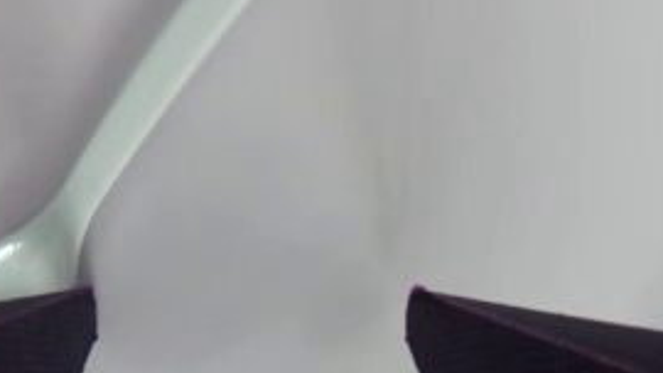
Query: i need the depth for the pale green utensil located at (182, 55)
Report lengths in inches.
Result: Approximately 4.4 in.
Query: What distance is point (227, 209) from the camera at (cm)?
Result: Approximately 11.7 cm.
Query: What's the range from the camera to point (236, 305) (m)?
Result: Approximately 0.118 m.
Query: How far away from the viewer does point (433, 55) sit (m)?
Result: Approximately 0.126 m.
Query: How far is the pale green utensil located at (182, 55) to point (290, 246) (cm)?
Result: Approximately 4.7 cm.
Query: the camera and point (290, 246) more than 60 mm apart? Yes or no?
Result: Yes.
